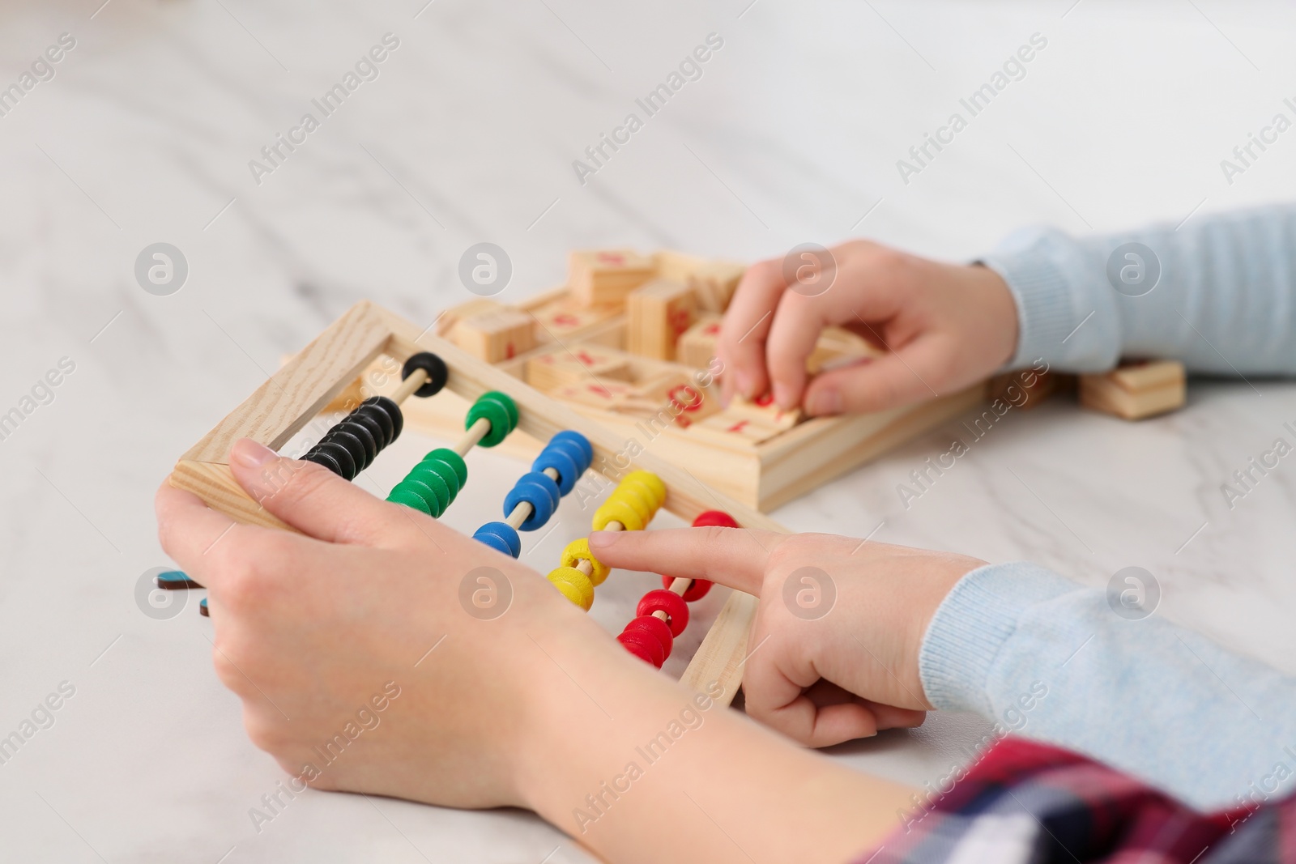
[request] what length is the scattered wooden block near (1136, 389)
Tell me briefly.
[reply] It comes to about 4.3 centimetres.
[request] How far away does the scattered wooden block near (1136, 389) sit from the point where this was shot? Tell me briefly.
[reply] Estimated at 71.2 centimetres.
